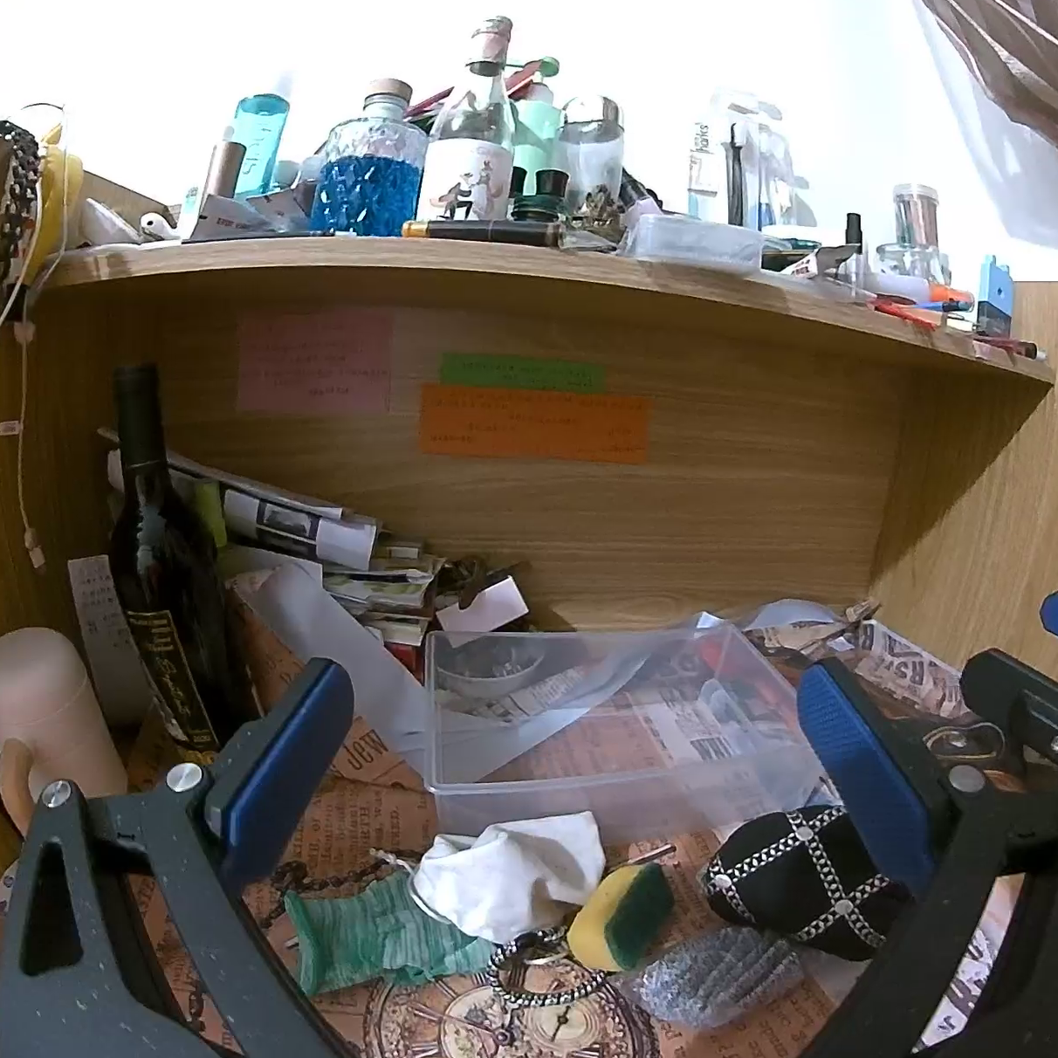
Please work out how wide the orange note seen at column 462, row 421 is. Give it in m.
About 0.061 m.
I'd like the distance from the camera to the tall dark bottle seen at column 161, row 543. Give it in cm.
About 22.8 cm.
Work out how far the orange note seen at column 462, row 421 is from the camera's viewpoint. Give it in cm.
About 46.0 cm.
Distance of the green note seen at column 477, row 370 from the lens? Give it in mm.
About 450 mm.
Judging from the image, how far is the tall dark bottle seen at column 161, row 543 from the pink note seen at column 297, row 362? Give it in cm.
About 23.8 cm.
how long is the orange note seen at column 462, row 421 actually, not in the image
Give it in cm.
About 20.7 cm.
